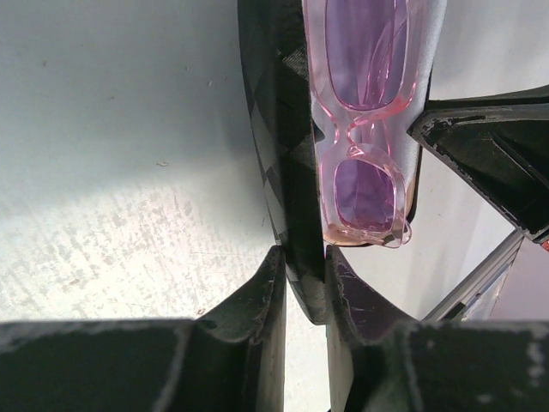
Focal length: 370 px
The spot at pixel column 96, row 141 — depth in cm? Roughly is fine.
13 cm

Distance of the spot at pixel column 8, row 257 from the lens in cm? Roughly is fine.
13 cm

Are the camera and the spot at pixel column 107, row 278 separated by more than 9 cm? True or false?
true

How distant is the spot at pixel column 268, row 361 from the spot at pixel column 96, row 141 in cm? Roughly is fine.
10 cm

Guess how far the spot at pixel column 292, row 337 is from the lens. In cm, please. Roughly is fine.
27 cm

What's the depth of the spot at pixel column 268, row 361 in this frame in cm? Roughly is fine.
6 cm

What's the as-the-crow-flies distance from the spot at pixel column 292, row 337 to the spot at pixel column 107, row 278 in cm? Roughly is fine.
16 cm

